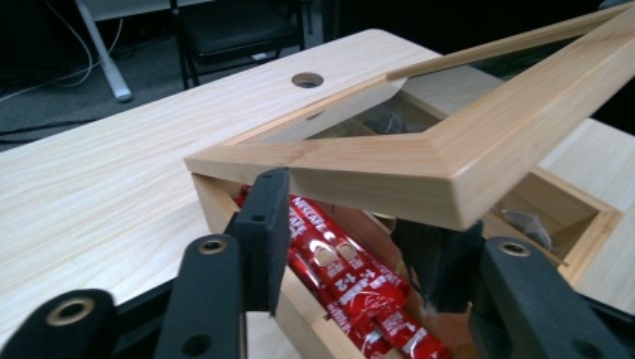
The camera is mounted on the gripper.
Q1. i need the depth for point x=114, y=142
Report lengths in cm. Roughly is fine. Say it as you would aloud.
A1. thirty-eight centimetres

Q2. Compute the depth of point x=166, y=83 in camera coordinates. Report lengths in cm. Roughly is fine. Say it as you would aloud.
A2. one hundred sixty-seven centimetres

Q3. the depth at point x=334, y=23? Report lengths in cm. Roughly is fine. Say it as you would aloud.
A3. one hundred fifty-six centimetres

